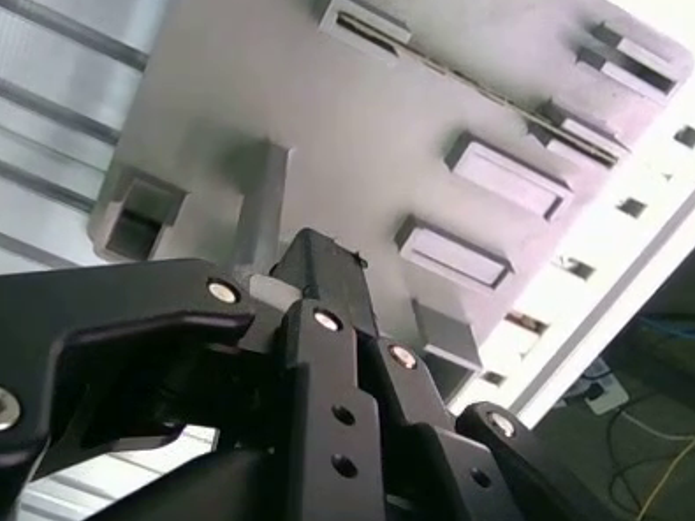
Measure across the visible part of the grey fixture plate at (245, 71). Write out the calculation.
Physical size ≈ 21.5 cm
Opposite edges: (161, 34), (593, 196)
Apparent size = sqrt((593 - 161)^2 + (196 - 34)^2) = 461 px
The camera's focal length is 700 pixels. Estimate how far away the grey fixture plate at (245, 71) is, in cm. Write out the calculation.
Distance from the camera = focal length * physical size / apparent size = 700 * 21.5 / 461 = 32.6 cm
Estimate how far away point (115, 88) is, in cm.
32.2
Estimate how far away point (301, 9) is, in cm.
29.5
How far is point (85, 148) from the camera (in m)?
0.339
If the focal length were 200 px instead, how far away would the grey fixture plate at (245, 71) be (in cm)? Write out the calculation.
Distance from the camera = focal length * physical size / apparent size = 200 * 21.5 / 461 = 9.3 cm
